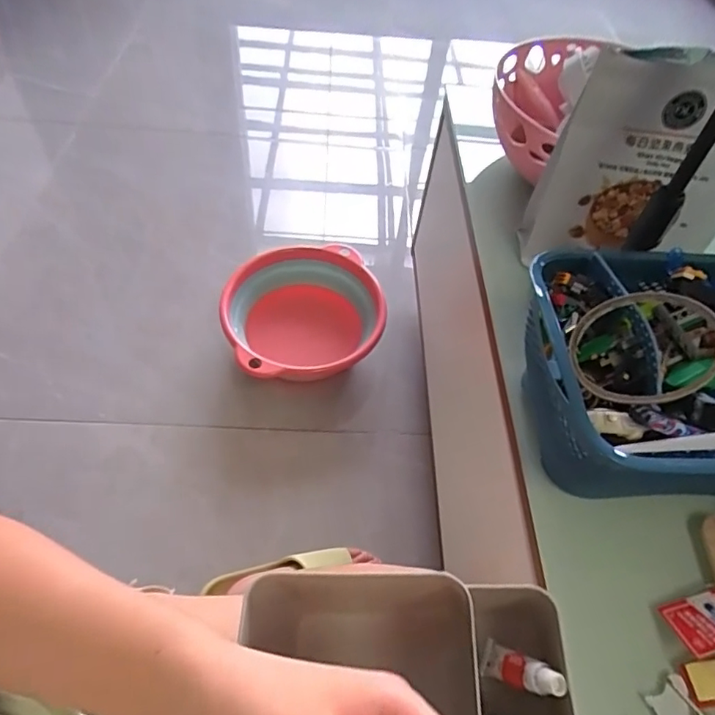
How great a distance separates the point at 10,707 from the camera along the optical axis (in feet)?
1.14

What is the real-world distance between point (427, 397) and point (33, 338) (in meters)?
0.70

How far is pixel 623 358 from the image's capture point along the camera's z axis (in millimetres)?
383

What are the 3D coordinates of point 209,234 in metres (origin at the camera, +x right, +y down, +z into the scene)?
(-0.309, -0.260, 1.098)

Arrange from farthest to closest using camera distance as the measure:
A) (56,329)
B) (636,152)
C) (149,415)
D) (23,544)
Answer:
(56,329) > (149,415) > (636,152) > (23,544)

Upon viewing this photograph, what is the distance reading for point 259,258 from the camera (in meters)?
0.92

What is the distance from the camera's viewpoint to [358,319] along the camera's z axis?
963 millimetres

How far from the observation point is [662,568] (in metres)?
0.38

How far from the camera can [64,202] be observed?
4.058ft

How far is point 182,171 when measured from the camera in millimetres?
1280

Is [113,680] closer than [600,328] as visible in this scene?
Yes

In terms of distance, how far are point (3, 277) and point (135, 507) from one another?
55.4 cm

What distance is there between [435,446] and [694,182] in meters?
0.52

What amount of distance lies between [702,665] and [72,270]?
43.89 inches

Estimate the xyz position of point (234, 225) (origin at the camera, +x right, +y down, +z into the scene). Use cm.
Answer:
(-25.6, -27.7, 109.4)

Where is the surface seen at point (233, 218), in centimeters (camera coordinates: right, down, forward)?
(-26.1, -29.6, 110.5)

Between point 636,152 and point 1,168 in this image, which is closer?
point 636,152

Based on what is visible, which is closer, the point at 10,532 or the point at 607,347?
the point at 10,532

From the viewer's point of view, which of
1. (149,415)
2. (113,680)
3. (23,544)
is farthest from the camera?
(149,415)

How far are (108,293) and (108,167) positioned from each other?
47.3 cm

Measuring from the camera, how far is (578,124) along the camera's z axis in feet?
1.45

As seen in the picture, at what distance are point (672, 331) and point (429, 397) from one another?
53.8 centimetres

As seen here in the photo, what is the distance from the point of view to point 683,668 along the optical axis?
0.34m
